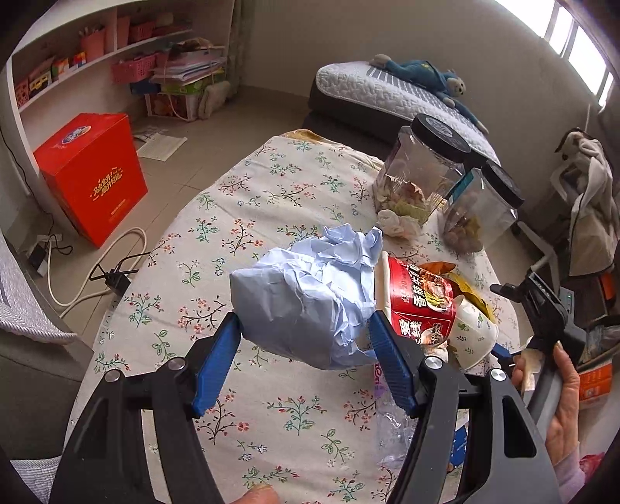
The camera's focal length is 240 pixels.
What's the actual width across the crumpled light-blue paper ball at (310, 295)? approx. 6.9 centimetres
Who's closer to the camera, the floral tablecloth at (252, 202) or the crumpled light-blue paper ball at (310, 295)? the crumpled light-blue paper ball
When you look at this photo, can you tell me which of the two, the red instant-noodle cup at (421, 306) or the bed at (391, 89), is positioned farther away from the camera that took it? the bed
